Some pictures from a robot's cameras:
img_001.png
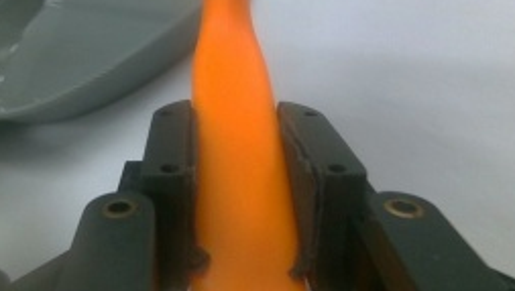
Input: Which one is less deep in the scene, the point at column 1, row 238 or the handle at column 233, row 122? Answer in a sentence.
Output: The handle at column 233, row 122 is the nearer one.
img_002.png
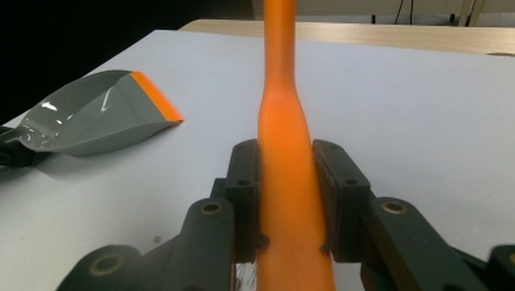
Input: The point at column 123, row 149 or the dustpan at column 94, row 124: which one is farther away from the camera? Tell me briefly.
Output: the dustpan at column 94, row 124
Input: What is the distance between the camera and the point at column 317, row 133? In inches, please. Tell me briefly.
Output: 10 inches or so.
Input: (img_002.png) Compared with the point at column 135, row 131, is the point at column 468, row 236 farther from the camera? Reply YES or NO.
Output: NO
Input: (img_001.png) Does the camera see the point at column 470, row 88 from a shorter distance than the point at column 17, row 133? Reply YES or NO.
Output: YES
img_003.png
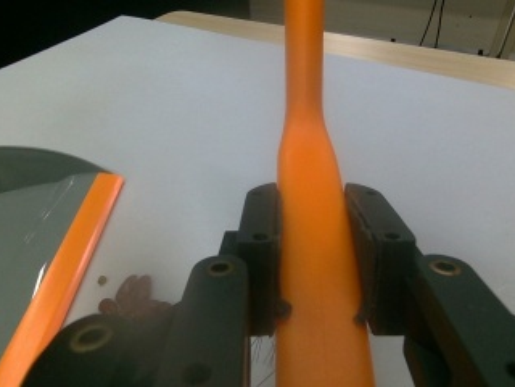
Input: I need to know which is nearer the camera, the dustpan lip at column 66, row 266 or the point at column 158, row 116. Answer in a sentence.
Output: I'd say the dustpan lip at column 66, row 266.
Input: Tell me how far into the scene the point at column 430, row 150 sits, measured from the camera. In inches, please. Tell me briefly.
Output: About 9 inches.
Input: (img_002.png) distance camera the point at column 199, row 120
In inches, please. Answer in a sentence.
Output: It's roughly 12 inches from the lens.
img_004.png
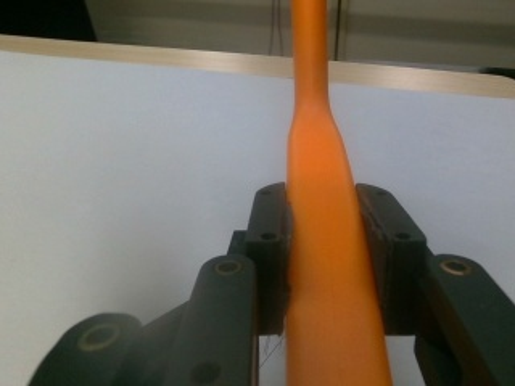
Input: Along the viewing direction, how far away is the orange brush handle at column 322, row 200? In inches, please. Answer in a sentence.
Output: The depth is 4 inches.
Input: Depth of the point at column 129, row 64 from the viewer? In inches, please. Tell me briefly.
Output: 16 inches.
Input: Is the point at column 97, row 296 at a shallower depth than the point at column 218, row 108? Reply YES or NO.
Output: YES
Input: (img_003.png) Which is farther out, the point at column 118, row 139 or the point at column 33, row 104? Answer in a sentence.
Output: The more distant is the point at column 33, row 104.
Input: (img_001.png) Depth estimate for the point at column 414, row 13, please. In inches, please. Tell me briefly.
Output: Looks like 8 inches.
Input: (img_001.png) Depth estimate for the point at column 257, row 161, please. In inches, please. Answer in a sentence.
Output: It's about 4 inches away.
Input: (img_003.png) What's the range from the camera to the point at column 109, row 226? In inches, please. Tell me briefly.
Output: Maybe 9 inches.
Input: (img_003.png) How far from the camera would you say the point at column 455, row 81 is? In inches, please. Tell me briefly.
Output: 12 inches or so.
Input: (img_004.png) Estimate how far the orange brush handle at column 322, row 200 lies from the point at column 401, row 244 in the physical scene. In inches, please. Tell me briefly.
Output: Best guess: 1 inch.
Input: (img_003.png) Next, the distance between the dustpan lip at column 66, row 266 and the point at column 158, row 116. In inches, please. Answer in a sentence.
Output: It comes to 6 inches.
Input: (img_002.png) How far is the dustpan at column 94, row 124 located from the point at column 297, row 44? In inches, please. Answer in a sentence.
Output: They're about 11 inches apart.
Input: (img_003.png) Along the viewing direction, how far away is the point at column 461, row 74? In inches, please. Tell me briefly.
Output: 13 inches from the camera.
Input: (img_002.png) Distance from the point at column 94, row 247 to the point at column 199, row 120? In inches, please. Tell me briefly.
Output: roughly 6 inches
